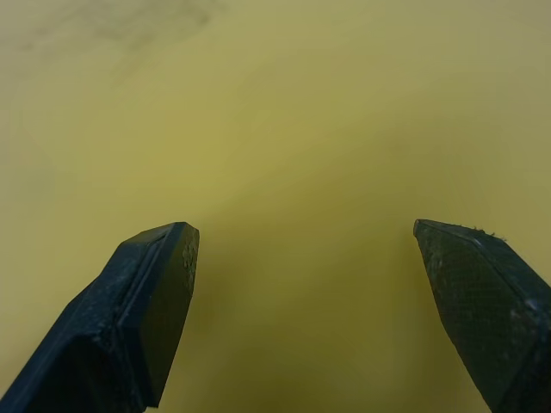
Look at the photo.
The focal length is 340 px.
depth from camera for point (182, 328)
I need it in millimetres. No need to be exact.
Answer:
Somewhere near 81 mm.
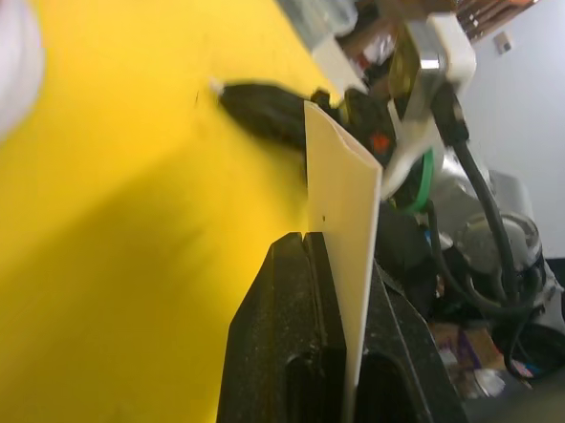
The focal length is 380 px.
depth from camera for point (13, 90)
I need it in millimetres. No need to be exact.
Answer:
Somewhere near 116 mm.
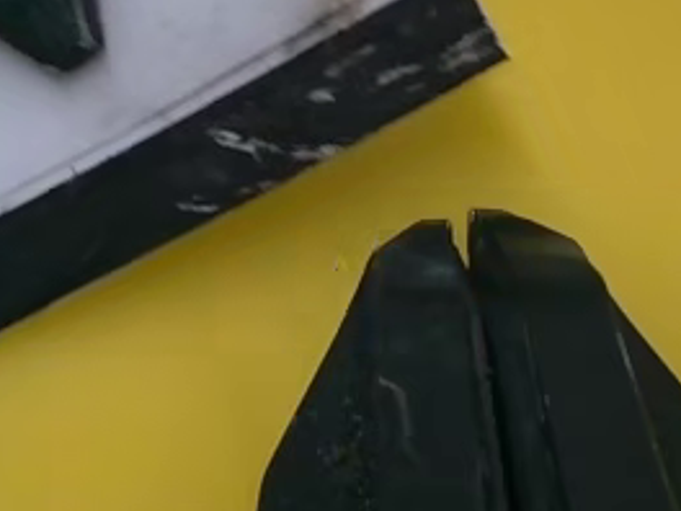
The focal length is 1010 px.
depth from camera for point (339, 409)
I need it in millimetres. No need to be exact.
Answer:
Somewhere near 70 mm.
